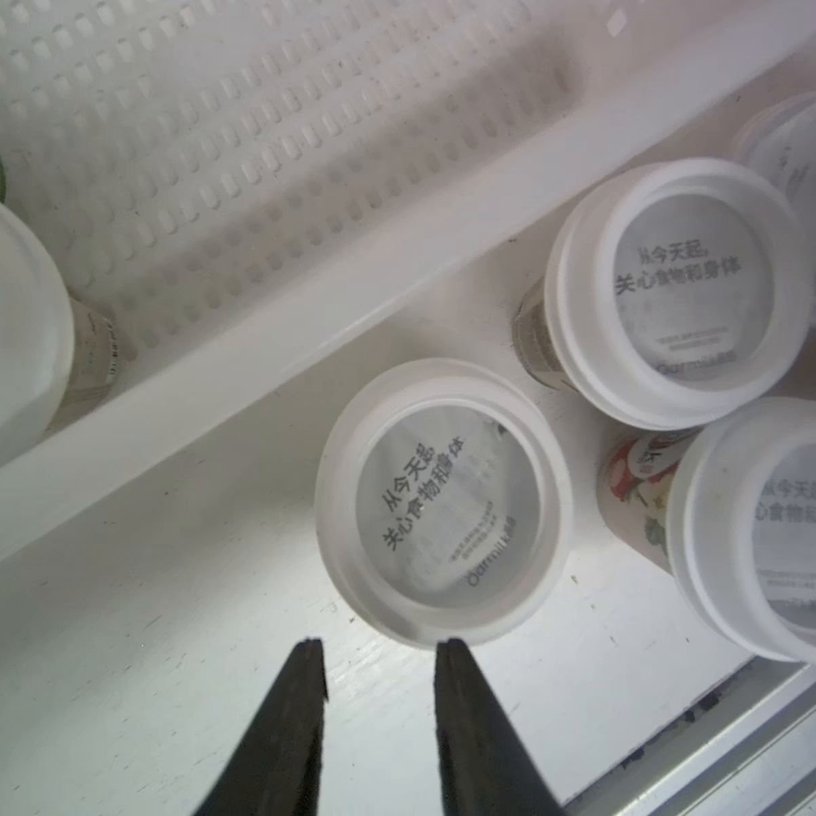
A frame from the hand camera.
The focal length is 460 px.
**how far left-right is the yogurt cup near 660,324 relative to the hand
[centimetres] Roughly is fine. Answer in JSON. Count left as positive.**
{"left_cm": -8}

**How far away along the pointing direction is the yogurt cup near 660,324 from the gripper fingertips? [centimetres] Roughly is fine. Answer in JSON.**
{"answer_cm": 7}

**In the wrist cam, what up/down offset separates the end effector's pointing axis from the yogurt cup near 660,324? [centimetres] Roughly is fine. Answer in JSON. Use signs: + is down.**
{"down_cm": -5}

